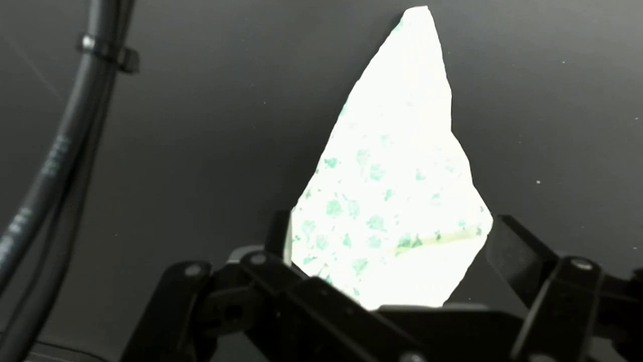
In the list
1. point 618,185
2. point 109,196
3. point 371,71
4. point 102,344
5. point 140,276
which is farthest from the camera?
point 102,344

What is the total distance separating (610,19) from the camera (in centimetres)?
24.0

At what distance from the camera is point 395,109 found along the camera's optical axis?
0.261 m

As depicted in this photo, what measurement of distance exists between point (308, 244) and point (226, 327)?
0.182m

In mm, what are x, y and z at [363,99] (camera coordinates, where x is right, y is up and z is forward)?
(29, 59, 262)

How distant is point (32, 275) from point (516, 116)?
43.6 centimetres

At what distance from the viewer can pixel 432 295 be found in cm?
29.0

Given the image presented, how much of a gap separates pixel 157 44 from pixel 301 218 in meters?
0.166

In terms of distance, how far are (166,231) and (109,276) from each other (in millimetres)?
79

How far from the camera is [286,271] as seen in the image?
109 millimetres

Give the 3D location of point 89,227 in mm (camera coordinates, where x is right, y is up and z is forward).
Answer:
(-205, -39, 324)

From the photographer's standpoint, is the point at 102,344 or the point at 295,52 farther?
the point at 102,344

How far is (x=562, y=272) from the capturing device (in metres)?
0.110

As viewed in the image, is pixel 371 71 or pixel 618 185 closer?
pixel 371 71

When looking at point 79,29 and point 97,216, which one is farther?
point 97,216

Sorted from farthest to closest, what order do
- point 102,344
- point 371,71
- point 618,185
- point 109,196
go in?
point 102,344
point 109,196
point 618,185
point 371,71

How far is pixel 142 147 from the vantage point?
294 mm

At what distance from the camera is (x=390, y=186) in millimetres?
280

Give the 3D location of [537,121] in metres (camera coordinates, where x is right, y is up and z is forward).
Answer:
(0.154, 0.044, 0.265)

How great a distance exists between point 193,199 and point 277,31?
0.150 meters

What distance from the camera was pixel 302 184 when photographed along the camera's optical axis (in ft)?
0.970

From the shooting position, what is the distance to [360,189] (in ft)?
0.928

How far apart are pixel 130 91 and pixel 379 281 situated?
241 mm
